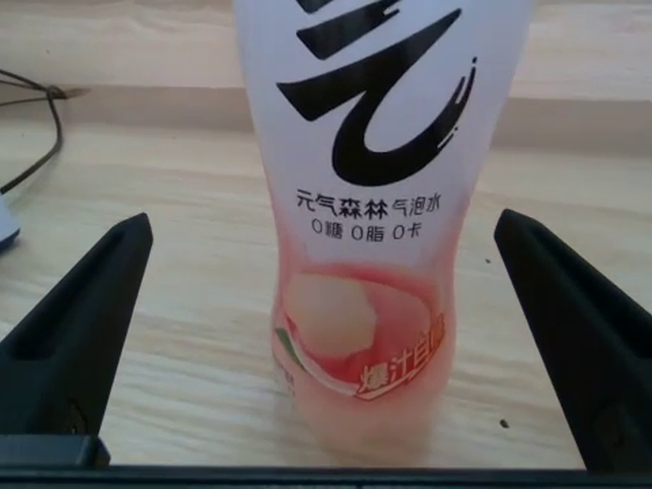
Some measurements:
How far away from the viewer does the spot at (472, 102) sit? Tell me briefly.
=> The distance between the lens and the spot at (472, 102) is 9.1 cm.
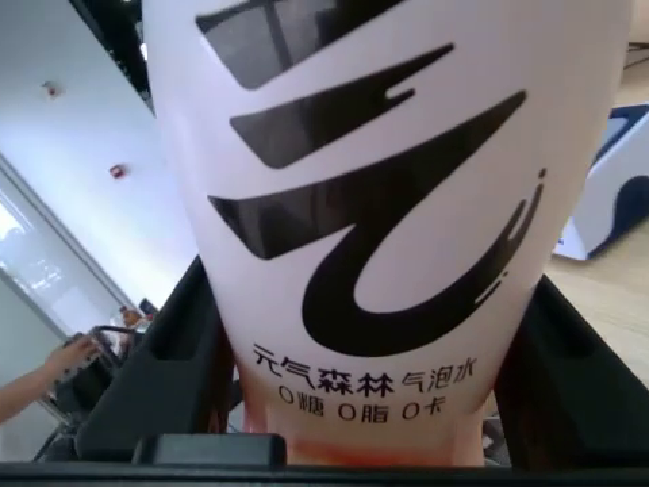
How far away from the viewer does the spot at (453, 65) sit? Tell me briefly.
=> The distance between the lens and the spot at (453, 65) is 4.9 cm.
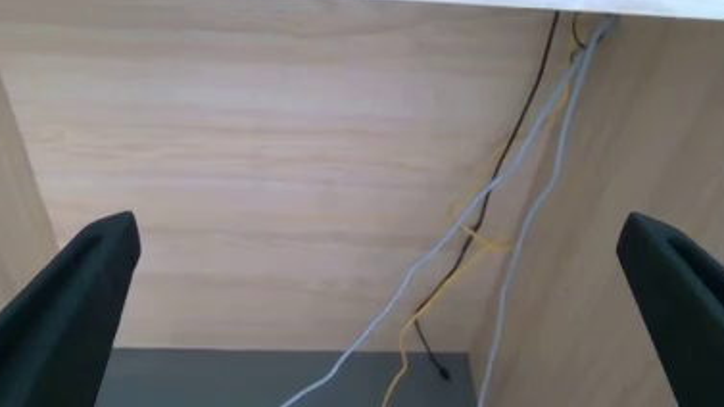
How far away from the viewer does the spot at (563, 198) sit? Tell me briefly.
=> The distance between the lens and the spot at (563, 198) is 88.6 cm.
